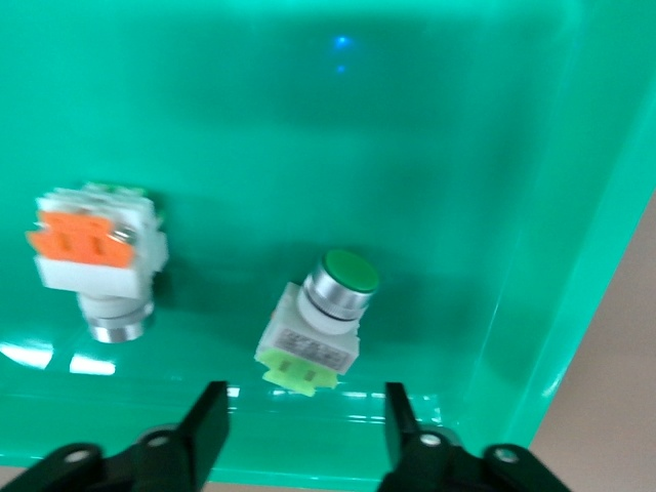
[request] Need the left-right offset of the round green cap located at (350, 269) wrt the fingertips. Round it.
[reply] right 2 centimetres
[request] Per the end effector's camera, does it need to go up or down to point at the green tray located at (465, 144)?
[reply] up
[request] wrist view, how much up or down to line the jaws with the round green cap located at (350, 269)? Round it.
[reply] up 6 centimetres
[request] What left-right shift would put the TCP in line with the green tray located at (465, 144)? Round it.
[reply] right 6 centimetres
